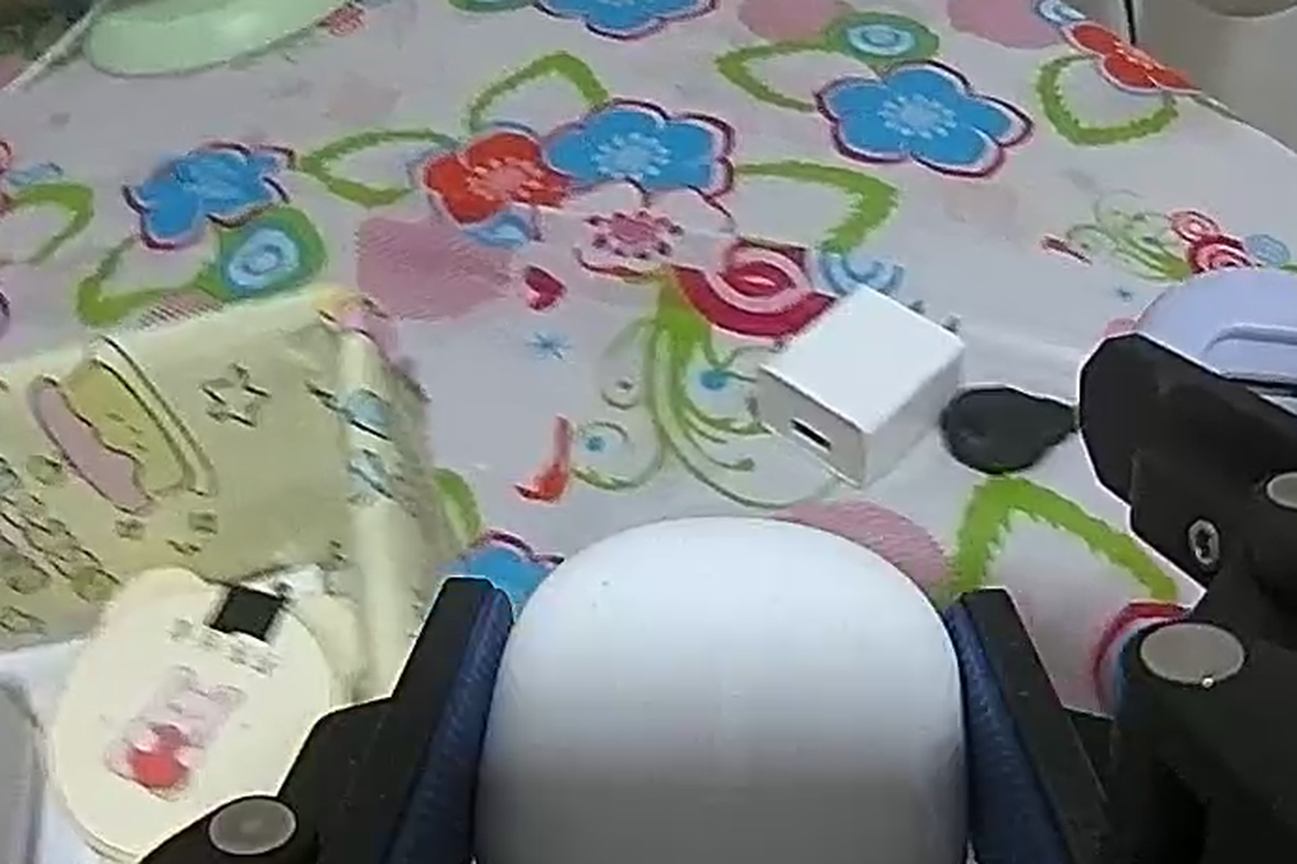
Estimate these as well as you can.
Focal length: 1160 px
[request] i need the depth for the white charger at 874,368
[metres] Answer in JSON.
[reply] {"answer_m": 0.310}
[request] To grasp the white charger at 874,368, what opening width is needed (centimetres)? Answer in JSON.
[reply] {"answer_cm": 4.6}
